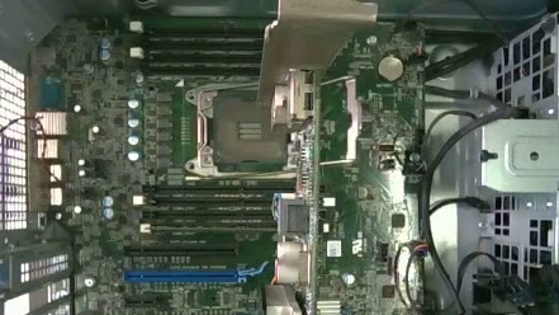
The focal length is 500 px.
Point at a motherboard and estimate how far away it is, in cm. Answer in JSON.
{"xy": [186, 208], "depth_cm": 40.0}
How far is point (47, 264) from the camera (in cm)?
34.9
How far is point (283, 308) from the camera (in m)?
0.143
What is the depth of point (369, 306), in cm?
40.9
